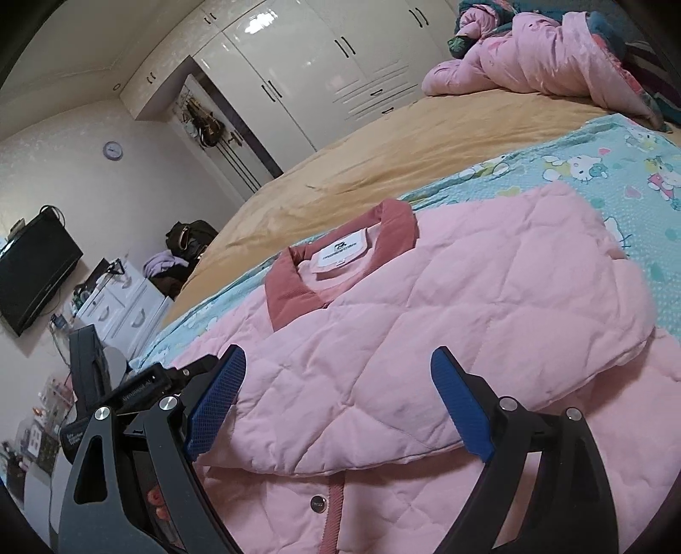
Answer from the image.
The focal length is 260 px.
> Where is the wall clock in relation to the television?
The wall clock is on the wall above and to the right of the television.
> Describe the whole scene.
A gripper with blue pads is held over a pink quilted garment lying on a bed. The bed has a tan cover and a light blue cloth with a cartoon print, and some bunched-up bedding lies at the far end. Behind it are white cupboards, a wall clock, a black television and a white set of drawers.
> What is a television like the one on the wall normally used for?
It is normally used for watching programmes and films.
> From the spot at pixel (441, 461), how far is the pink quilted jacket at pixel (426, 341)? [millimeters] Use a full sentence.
From the spot at pixel (441, 461) to the pink quilted jacket at pixel (426, 341) it is 76 mm.
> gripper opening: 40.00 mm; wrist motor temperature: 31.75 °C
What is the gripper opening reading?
The gripper opening reading is 40.00 mm.
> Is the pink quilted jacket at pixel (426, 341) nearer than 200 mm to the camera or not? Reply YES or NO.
YES
